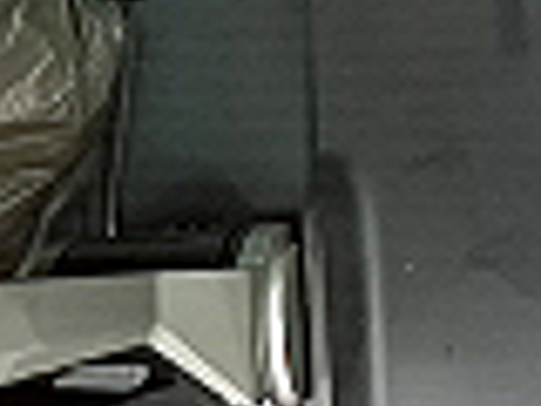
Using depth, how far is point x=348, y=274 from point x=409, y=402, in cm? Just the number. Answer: 8.6
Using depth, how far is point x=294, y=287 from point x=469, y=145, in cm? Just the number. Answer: 15.3
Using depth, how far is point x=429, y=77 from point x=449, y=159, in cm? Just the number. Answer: 5.8
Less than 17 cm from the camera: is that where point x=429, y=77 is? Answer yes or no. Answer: No.
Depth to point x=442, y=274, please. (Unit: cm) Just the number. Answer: 39.1
